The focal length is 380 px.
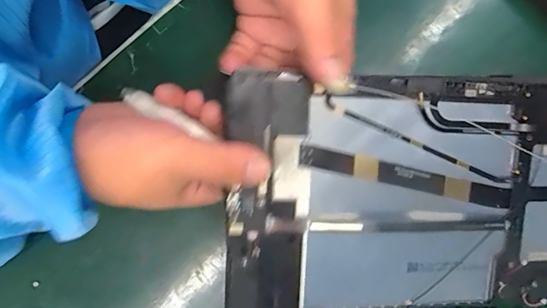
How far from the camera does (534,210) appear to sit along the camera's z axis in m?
0.25

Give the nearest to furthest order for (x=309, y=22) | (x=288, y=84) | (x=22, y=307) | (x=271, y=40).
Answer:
(x=309, y=22)
(x=288, y=84)
(x=271, y=40)
(x=22, y=307)

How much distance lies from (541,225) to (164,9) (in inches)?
12.64

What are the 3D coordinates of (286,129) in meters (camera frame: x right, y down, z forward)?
(0.008, -0.015, 0.218)

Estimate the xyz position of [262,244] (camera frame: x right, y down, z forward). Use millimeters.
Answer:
(-6, 53, 225)

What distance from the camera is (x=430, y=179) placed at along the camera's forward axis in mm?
236

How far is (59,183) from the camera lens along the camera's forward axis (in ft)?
0.59

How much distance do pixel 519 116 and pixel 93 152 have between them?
0.25 meters

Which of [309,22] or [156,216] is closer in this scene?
[309,22]

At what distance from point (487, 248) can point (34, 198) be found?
262 mm

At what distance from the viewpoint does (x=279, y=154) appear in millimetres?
220

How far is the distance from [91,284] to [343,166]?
0.20 metres

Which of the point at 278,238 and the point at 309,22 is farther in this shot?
the point at 278,238

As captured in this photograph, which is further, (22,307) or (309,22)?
(22,307)

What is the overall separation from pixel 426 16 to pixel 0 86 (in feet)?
0.99

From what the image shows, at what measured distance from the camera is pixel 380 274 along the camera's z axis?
243mm

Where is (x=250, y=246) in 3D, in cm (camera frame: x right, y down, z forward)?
(-1.3, 5.4, 22.4)

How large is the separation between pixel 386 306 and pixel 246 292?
9.2 cm

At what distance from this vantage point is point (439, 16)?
308mm

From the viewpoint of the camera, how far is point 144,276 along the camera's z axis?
279 mm

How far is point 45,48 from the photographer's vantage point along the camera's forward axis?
24.5cm

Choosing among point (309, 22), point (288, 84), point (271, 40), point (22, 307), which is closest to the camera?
point (309, 22)

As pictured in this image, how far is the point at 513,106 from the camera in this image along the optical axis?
0.23 meters
